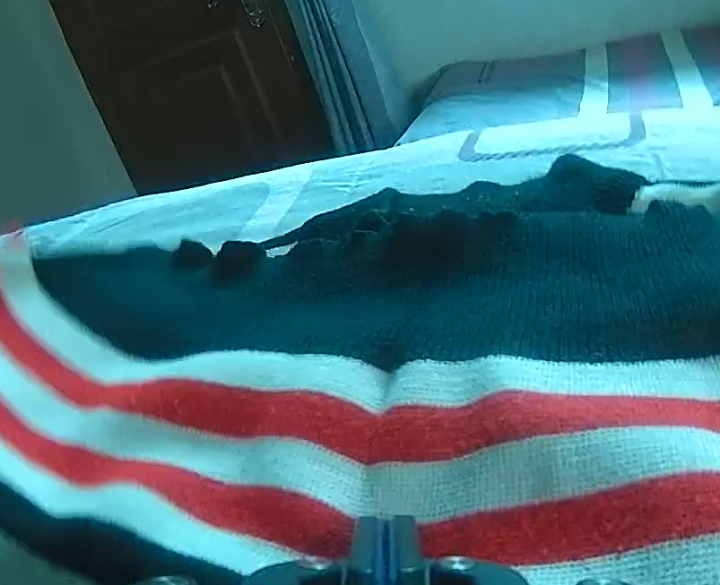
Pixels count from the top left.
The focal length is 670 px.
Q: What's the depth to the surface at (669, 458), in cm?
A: 13 cm
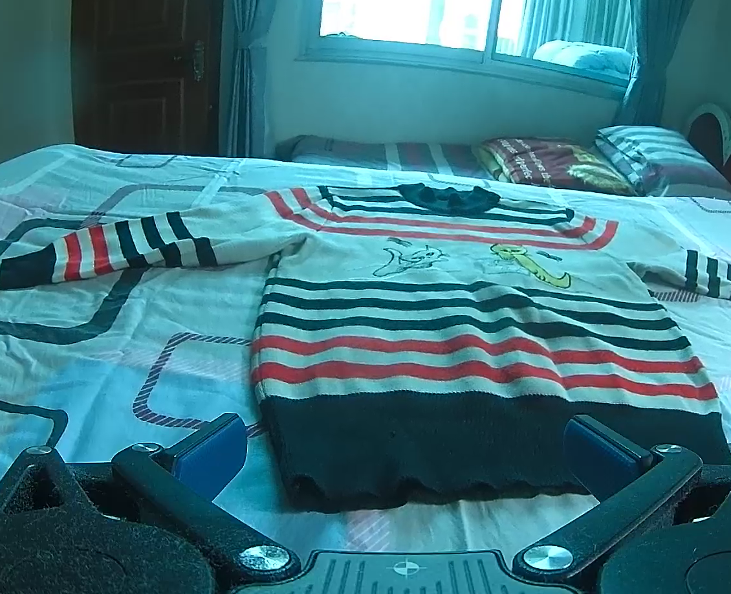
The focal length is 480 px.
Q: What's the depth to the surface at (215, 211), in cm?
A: 61 cm
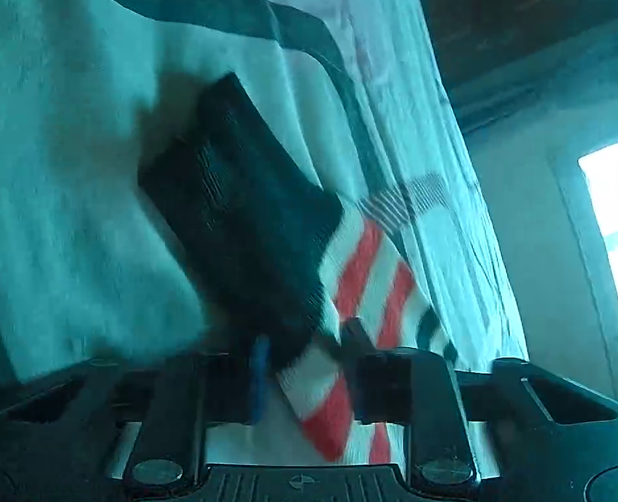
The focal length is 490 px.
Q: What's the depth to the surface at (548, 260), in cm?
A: 178 cm
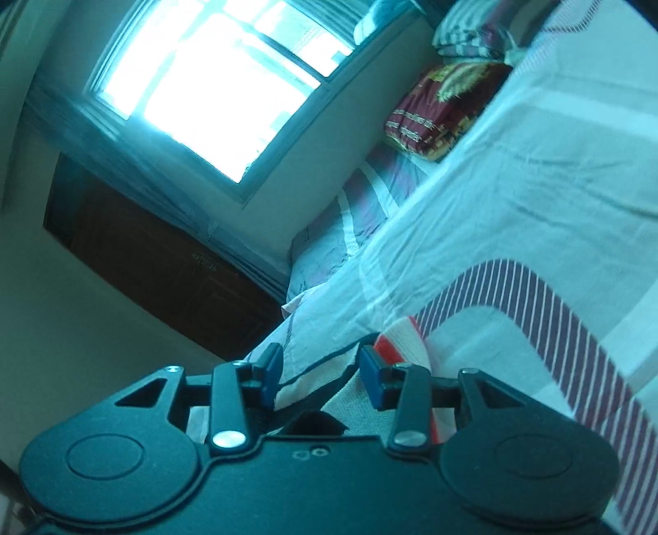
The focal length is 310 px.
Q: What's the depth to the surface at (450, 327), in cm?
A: 17 cm
